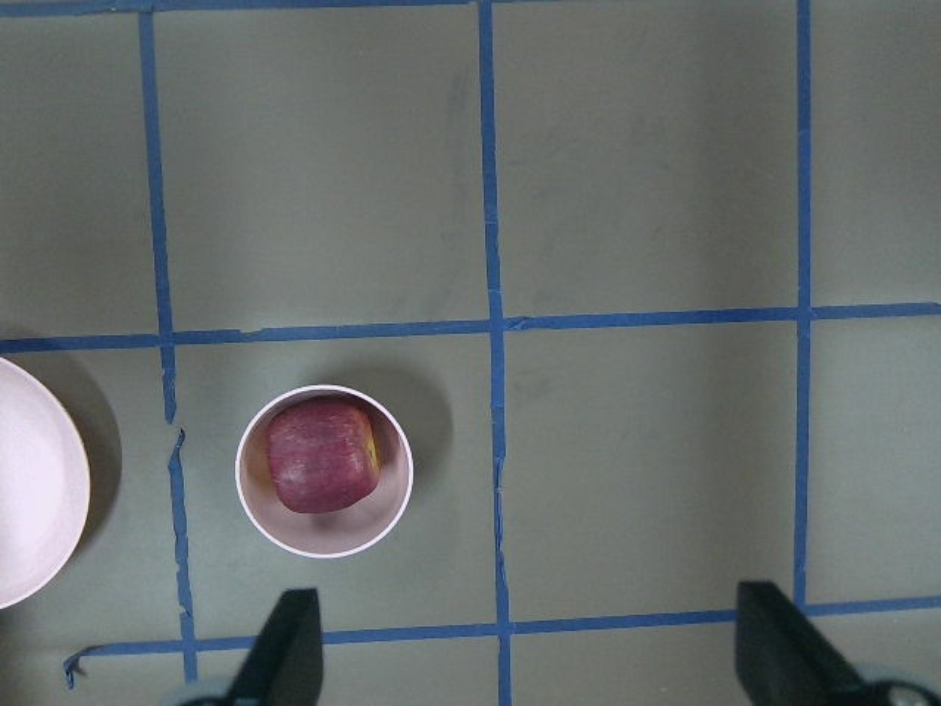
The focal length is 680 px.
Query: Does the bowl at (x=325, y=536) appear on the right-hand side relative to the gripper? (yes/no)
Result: No.
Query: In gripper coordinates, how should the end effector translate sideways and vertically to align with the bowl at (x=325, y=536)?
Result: Left 119 millimeters, down 103 millimeters.
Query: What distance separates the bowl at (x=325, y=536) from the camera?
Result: About 483 millimeters.
